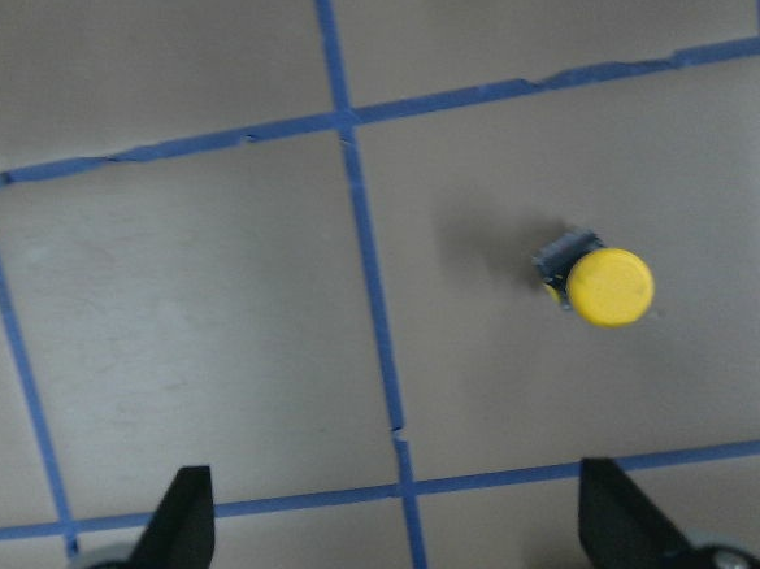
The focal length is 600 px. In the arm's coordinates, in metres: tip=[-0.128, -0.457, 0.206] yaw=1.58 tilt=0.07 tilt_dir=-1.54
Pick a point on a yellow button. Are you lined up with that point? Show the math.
Yellow button: pixel (611, 282)
Going straight down, the gripper lands at: (392, 311)
Error right in the picture ≈ 0.104 m
Error up in the picture ≈ 0.029 m
Picture right, in the arm's axes = (cos(yaw), sin(yaw)) = (cos(1.58), sin(1.58)) = (-0.009, 1.000)
Picture up, in the arm's axes = (-sin(yaw), cos(yaw)) = (-1.000, -0.009)
Move = error right · picture right + error up · picture up = 0.104 · (-0.009, 1.000) + 0.029 · (-1.000, -0.009) = (-0.030, 0.104) m
Goal = tip + move = (-0.128, -0.457) + (-0.030, 0.104) = (-0.158, -0.353) m
Length of the move = √((-0.030)² + 0.104²) = 0.108 m
Lined up (within 0.02 m)? 0.108 ≥ 0.02, so no
